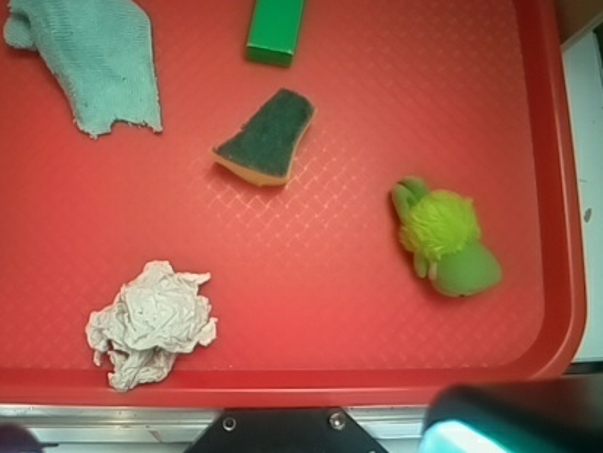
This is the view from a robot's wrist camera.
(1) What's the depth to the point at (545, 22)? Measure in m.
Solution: 0.326 metres.
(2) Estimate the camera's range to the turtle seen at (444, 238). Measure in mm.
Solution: 272 millimetres.
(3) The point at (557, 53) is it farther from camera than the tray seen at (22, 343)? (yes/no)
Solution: Yes.
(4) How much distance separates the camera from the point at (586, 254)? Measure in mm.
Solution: 321 millimetres.
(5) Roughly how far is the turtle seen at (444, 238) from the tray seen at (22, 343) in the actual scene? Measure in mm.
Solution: 250 millimetres.
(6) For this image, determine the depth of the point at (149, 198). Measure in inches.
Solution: 11.2 inches.
